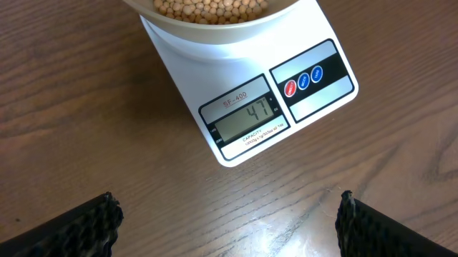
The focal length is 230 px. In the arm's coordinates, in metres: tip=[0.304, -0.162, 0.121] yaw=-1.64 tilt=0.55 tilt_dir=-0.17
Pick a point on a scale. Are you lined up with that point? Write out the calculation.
Scale: at (179, 57)
Where the gripper would land: (221, 177)
Error right in the picture ~ -0.040 m
Error up in the picture ~ 0.110 m
Picture right, in the arm's axes = (cos(yaw), sin(yaw)) = (cos(-1.64), sin(-1.64)) = (-0.069, -0.998)
Picture up, in the arm's axes = (-sin(yaw), cos(yaw)) = (0.998, -0.069)
Move = error right * picture right + error up * picture up = -0.040 * (-0.069, -0.998) + 0.110 * (0.998, -0.069) = (0.113, 0.032) m
Target = tip + move = (0.304, -0.162) + (0.113, 0.032) = (0.417, -0.130) m
Distance to move = sqrt(0.113**2 + 0.032**2) = 0.117 m
Lined up (within 0.02 m)? 0.117 >= 0.02, so no
